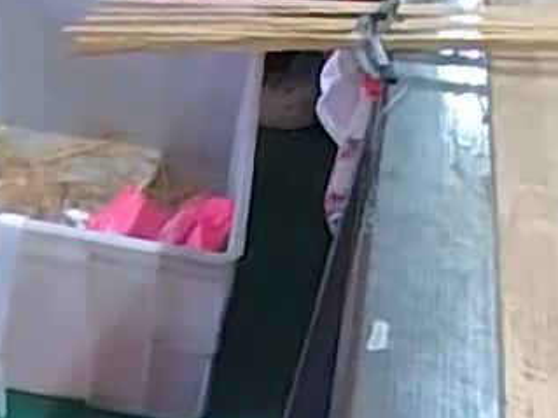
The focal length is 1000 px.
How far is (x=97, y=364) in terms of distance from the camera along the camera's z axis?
112.0cm

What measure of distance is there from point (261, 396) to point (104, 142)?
489 millimetres

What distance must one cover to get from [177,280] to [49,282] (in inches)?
5.38

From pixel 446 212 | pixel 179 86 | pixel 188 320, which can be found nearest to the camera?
pixel 446 212

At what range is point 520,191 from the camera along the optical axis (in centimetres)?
48.8

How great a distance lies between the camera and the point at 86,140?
1462mm

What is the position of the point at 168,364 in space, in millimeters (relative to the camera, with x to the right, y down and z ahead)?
(-121, 170, 1099)

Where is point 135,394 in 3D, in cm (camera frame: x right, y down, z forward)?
(-16.3, 21.0, 113.8)

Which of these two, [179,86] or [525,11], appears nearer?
[525,11]

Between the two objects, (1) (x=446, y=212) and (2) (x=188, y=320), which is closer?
(1) (x=446, y=212)

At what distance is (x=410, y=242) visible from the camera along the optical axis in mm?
438

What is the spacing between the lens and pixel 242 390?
3.788 feet

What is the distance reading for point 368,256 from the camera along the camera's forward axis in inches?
16.88

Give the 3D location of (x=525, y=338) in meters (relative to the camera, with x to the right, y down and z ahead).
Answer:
(0.098, 0.052, 0.409)

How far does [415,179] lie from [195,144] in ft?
3.007

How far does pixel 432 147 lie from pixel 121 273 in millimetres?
572

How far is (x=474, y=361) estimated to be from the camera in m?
0.392

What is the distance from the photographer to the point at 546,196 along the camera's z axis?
1.600 feet

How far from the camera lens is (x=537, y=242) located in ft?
1.498

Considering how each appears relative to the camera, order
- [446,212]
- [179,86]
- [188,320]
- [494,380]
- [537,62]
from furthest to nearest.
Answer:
[179,86]
[188,320]
[537,62]
[446,212]
[494,380]

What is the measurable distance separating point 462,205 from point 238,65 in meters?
0.720

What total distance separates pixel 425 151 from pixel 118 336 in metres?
0.660

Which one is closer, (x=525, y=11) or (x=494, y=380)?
(x=494, y=380)
